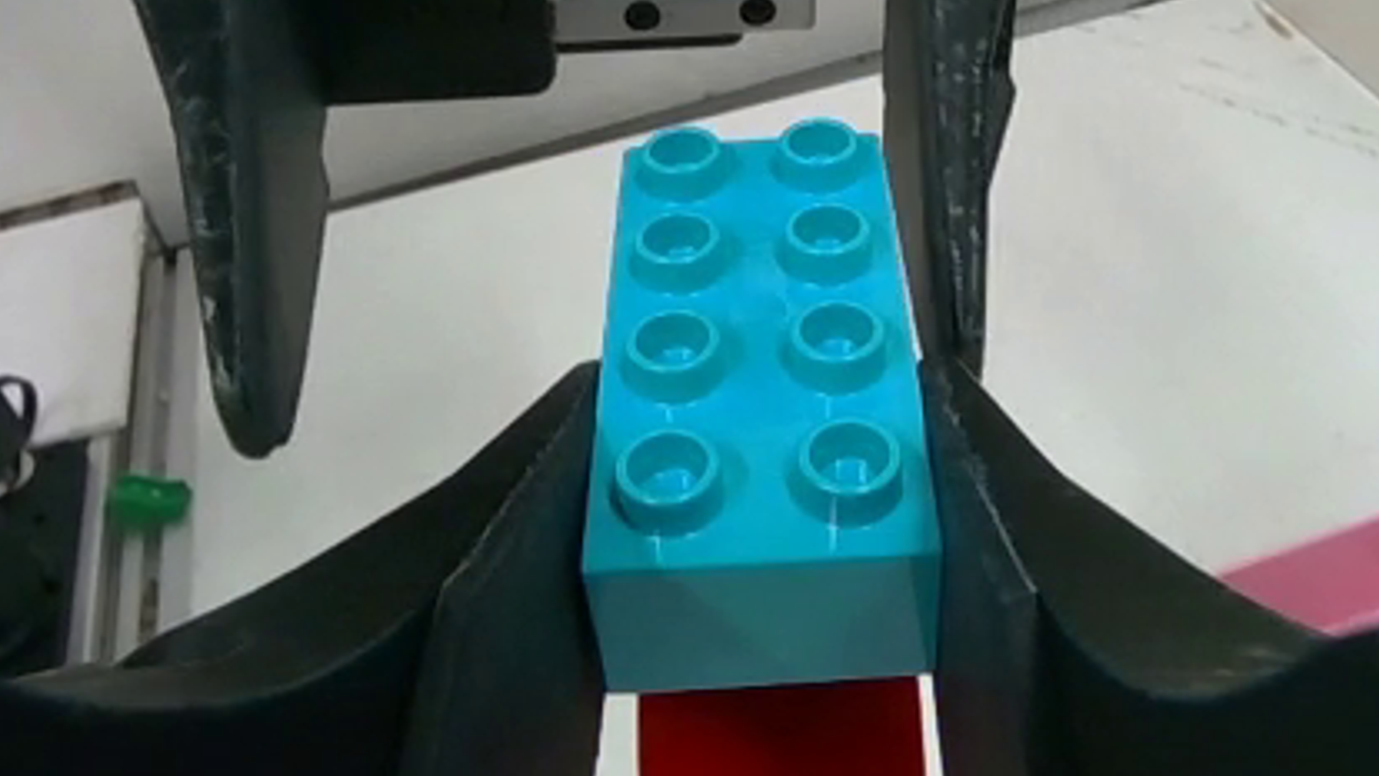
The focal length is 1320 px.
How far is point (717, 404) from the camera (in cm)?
12.8
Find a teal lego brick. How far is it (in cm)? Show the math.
Location: (761, 501)
Opposite edges: (599, 413), (918, 397)
Size in pixels = sqrt((918 - 599)^2 + (413 - 397)^2) = 319 px
True size ≈ 3.1 cm
Distance from the camera = focal length * true size / size in pixels = 1320 * 3.1 / 319 = 12.8 cm
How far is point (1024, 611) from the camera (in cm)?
7.8
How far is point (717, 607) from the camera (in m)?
0.117
